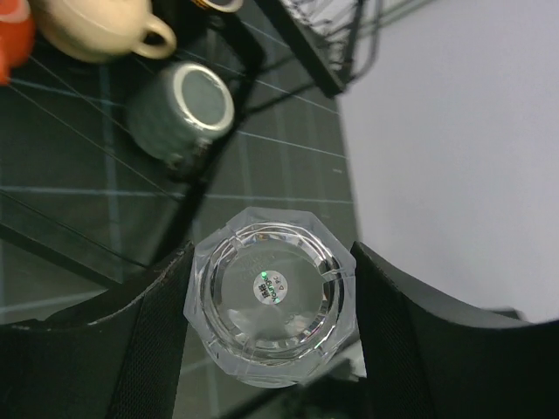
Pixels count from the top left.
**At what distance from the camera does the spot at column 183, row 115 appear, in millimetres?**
339 millimetres

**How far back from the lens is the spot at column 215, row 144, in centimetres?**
43.4 centimetres

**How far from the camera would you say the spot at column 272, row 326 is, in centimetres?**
13.0 centimetres

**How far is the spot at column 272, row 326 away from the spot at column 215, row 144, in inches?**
13.4 inches

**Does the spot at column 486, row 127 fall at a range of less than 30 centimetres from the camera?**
No

